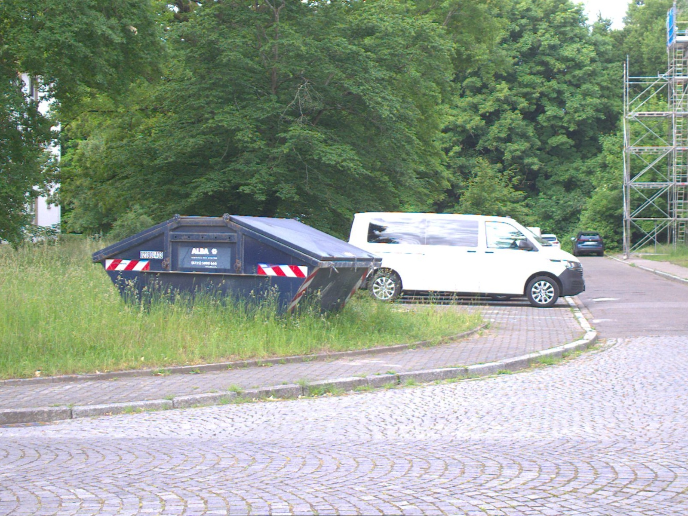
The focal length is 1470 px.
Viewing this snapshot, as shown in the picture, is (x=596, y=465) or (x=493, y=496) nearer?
(x=493, y=496)

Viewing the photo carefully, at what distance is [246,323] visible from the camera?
58.9 feet

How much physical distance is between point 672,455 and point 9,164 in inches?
1071

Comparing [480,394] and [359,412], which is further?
[480,394]

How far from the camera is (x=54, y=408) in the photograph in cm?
1354

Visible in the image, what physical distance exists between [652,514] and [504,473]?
4.49ft

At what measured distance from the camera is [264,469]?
9275mm

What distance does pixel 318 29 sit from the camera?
53.1 metres

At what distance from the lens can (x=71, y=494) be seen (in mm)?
8410

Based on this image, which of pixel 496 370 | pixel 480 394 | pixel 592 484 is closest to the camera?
pixel 592 484

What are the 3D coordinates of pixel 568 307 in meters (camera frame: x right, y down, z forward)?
(4.76, 1.05, 31.30)

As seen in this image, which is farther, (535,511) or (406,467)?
(406,467)

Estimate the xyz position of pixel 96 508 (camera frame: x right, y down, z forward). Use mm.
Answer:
(-1341, 1346, 7953)

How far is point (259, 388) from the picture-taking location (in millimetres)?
14817

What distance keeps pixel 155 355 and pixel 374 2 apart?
45.7 metres

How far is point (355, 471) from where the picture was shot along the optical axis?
9181 millimetres

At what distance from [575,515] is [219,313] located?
10634 millimetres

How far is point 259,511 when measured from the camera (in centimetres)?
785

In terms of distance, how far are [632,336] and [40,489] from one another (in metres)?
16.0

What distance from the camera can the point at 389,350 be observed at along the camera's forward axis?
18.3m

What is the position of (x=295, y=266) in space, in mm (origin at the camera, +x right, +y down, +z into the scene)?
(-604, 107, 18441)

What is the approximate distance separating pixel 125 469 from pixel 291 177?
3959cm

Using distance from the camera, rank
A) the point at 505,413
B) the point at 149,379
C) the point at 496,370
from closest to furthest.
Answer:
the point at 505,413, the point at 149,379, the point at 496,370
